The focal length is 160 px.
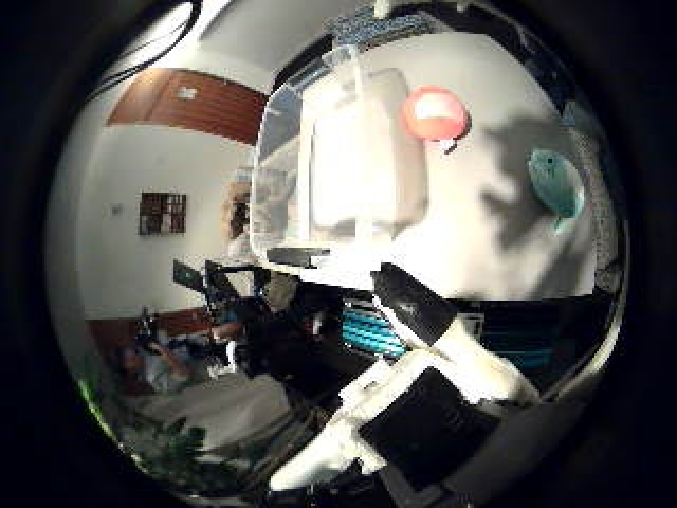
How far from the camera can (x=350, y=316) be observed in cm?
45.8

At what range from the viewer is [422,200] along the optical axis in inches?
11.40

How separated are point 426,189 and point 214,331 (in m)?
0.952

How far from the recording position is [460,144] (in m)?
0.227

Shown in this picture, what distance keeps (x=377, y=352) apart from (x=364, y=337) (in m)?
0.058

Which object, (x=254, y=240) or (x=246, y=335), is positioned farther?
(x=246, y=335)

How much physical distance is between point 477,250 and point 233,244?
1.151 metres

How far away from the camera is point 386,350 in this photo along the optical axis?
38.3 centimetres

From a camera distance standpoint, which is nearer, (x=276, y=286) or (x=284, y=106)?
(x=284, y=106)

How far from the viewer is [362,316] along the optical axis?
42.9cm

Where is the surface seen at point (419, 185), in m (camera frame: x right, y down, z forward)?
(0.175, -0.133, 0.290)

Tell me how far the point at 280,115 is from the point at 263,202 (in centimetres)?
26.9

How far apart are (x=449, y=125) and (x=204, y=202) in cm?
276.1

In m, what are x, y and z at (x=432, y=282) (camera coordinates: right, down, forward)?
(0.195, 0.065, 0.283)

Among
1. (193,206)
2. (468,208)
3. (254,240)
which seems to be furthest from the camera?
(193,206)

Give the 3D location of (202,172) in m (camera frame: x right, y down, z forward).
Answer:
(-2.004, -1.168, 1.799)

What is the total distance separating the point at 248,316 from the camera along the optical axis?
2.409ft

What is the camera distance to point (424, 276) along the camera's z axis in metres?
0.294

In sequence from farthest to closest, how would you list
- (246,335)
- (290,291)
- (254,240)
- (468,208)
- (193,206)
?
(193,206), (290,291), (246,335), (254,240), (468,208)

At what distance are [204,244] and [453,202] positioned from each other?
8.866 ft

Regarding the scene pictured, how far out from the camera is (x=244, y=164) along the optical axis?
229.7 centimetres

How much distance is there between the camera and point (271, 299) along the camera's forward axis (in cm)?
129.2
